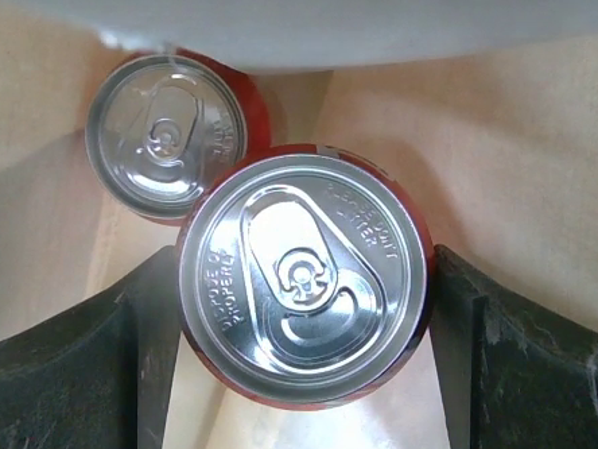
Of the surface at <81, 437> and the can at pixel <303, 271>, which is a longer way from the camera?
the can at pixel <303, 271>
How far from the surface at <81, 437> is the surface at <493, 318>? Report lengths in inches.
3in
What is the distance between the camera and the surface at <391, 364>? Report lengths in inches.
5in
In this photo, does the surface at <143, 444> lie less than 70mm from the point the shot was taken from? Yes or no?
no
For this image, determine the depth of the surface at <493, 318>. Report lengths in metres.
0.09m
